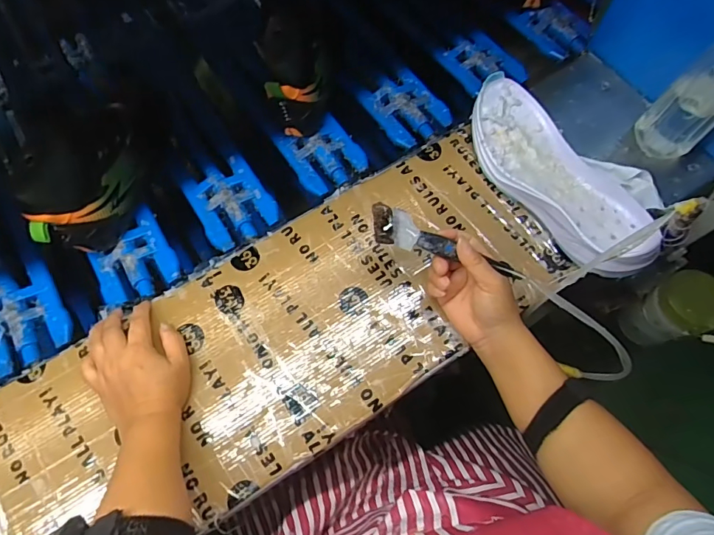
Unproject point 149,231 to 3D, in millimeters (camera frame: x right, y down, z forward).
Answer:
(-266, -46, 576)

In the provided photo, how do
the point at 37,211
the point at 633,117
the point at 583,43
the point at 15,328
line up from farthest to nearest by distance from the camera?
the point at 583,43, the point at 633,117, the point at 15,328, the point at 37,211

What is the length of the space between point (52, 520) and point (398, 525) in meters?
0.324

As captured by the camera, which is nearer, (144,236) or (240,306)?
(240,306)

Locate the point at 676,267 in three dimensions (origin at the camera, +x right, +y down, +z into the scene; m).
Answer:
(0.419, 0.000, 0.582)

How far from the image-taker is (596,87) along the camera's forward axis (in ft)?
1.973

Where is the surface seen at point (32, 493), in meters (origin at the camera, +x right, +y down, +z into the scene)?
(-0.310, 0.216, 0.431)

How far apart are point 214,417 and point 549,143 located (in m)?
0.492

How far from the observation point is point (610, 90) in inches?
23.56

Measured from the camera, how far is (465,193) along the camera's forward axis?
54.3 centimetres

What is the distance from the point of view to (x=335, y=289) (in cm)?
50.0

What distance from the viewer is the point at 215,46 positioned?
70.6 cm

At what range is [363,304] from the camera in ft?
1.615

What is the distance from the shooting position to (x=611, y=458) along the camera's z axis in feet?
1.266

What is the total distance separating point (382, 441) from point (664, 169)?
0.525 metres

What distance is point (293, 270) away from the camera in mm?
510

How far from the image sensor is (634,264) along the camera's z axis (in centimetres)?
45.9

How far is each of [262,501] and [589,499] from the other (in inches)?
15.16

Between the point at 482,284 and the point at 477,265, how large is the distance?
19 mm

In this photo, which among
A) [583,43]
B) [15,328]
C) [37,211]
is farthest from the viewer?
[583,43]

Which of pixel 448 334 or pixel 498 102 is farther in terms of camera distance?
pixel 498 102

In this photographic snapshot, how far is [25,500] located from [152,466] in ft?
0.568
